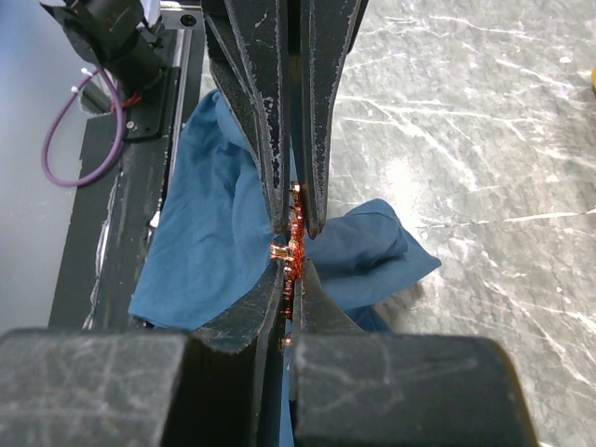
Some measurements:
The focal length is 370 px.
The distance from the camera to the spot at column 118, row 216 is 42.9 centimetres.
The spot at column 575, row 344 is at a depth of 30.0 centimetres.
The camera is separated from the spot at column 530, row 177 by 35.7 centimetres.
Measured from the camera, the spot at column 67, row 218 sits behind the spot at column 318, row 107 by 33.5 centimetres.
